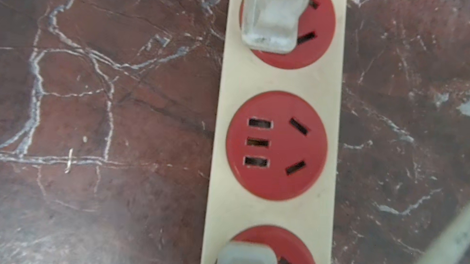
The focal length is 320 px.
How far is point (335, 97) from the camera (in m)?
0.12
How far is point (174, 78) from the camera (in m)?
0.15
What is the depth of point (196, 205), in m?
0.14
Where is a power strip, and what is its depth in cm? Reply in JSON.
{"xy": [238, 211], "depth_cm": 11.3}
